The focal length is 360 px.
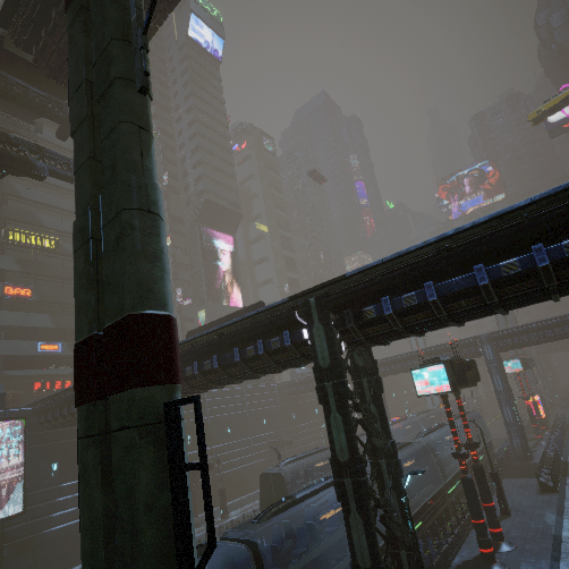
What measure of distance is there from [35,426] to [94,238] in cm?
2811

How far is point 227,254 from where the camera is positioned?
236 feet

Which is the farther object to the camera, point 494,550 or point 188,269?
point 188,269

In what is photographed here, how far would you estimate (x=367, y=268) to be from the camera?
10.7 m

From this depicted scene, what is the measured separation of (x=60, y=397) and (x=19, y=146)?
15.8m

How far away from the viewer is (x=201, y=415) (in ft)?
15.5

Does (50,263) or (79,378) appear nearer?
(79,378)

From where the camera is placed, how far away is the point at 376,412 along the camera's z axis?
13175 millimetres

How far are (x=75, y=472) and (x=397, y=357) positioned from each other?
3492cm

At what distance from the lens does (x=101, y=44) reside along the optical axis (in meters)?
7.53

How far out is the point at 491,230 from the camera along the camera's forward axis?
9.83m

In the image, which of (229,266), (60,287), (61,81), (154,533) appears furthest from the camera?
(229,266)

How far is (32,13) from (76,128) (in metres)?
17.3

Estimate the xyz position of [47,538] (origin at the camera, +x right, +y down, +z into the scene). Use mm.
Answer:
(-17017, 18349, 25086)

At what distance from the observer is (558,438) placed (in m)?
33.1

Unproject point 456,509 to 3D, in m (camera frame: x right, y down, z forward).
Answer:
(10.48, 13.74, 20.74)

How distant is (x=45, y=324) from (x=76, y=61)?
3847cm

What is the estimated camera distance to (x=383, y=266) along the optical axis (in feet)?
36.6

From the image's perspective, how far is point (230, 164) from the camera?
7332cm

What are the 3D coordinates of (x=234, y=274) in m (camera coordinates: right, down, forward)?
(-9.76, -1.55, 71.85)

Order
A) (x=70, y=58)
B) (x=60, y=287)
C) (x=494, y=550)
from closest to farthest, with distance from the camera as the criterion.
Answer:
(x=70, y=58)
(x=494, y=550)
(x=60, y=287)

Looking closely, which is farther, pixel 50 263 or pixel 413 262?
pixel 50 263

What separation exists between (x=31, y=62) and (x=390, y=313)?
23610 mm
